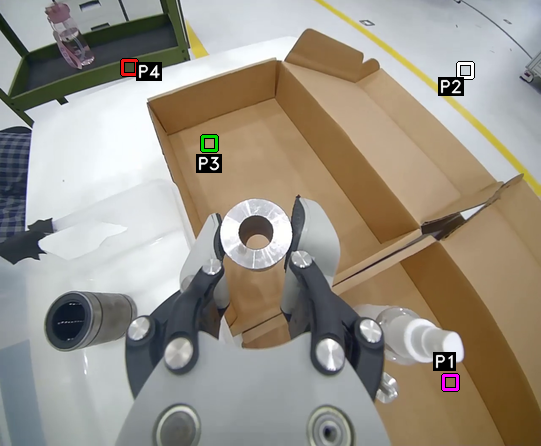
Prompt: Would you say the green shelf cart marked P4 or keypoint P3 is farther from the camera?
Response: The green shelf cart marked P4.

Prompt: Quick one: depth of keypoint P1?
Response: 191 mm.

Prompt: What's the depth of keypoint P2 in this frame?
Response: 1284 mm.

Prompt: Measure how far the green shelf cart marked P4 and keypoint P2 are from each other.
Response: 2108 mm.

